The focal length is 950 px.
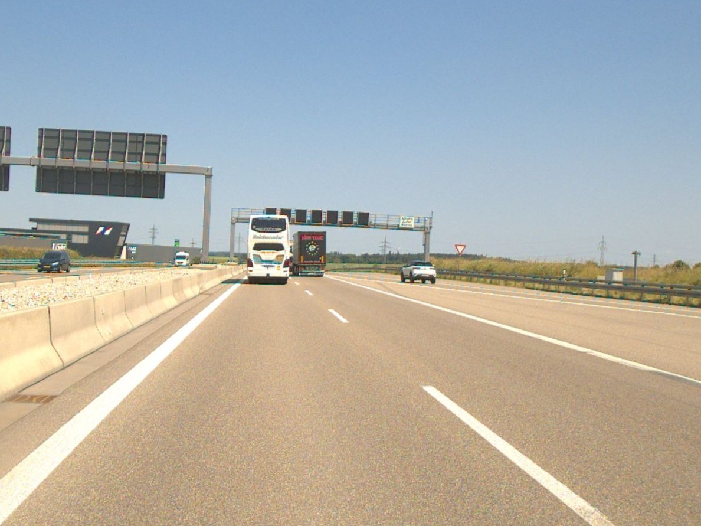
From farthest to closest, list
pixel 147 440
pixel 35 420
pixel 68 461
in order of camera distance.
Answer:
pixel 35 420 → pixel 147 440 → pixel 68 461

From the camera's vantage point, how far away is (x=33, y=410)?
370 inches

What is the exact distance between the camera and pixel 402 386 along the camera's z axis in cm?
1199

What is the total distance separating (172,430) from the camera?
8.57m

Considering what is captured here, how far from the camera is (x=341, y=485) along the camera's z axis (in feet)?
21.9

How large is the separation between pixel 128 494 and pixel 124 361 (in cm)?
809

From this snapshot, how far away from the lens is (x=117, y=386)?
36.9ft

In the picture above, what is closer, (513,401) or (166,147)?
(513,401)

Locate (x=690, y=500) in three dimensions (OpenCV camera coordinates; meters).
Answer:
(2.26, 1.51, 6.56)

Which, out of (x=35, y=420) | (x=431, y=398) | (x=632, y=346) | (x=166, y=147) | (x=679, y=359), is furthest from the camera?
(x=166, y=147)

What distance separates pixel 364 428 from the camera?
900 cm

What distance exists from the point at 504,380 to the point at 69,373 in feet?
19.0

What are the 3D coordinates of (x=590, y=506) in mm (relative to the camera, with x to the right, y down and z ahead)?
(1548, 1508, 6327)

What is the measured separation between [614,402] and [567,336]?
10.1m

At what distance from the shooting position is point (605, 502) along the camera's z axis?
6.41 m

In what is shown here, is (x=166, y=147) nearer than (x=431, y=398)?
No

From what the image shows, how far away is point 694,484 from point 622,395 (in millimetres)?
4826

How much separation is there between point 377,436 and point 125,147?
5889cm

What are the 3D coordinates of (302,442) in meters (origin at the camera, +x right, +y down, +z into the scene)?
(-0.42, 1.47, 8.18)

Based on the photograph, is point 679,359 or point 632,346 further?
point 632,346

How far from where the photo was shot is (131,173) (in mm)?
64260

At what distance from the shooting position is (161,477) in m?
6.66

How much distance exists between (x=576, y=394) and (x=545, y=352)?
5.12 m
